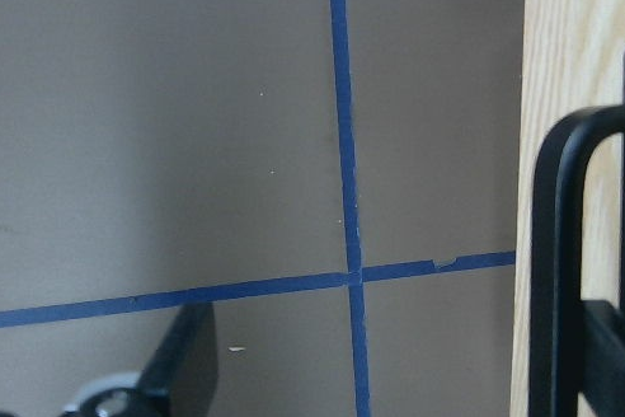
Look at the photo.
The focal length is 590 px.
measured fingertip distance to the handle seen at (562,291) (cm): 4.6
